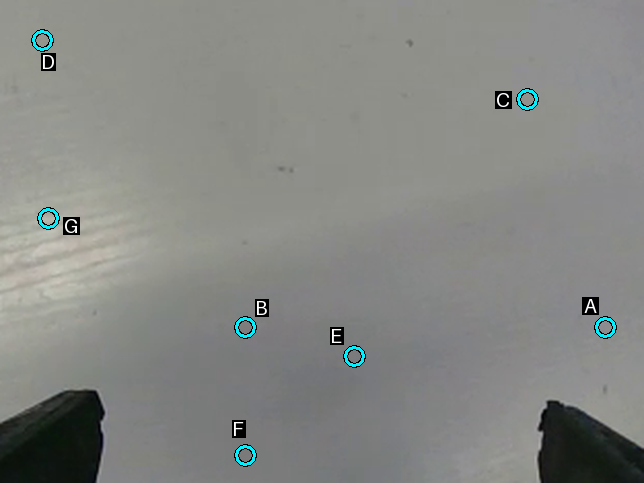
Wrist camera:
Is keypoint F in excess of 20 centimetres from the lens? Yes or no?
yes

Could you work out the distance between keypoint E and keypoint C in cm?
13.7 centimetres

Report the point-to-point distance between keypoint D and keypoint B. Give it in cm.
13.4 centimetres

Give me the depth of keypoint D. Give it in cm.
31.5 centimetres

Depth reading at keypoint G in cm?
31.2 centimetres

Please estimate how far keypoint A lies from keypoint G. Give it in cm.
24.6 centimetres

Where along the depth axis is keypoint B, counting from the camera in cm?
32.7 centimetres

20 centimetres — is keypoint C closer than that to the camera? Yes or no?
no

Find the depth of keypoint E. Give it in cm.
33.7 centimetres

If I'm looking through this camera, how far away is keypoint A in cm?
36.6 centimetres

